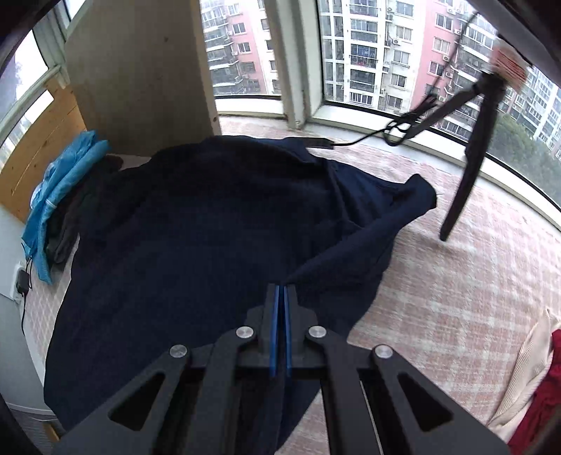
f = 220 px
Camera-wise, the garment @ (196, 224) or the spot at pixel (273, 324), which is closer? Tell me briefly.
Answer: The closer one is the spot at pixel (273, 324).
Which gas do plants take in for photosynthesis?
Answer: Carbon dioxide
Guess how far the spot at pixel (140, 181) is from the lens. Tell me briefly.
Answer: 25.9cm from the camera.
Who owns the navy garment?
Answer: Can't tell from the photo.
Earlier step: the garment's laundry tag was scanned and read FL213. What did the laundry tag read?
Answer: The laundry tag read FL213.
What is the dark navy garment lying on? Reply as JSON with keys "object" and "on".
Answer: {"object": "dark navy garment", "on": "light checked fabric surface"}
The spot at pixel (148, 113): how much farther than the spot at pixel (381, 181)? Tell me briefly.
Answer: 6.4cm.
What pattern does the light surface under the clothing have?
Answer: It has a pale pinkish checked pattern.
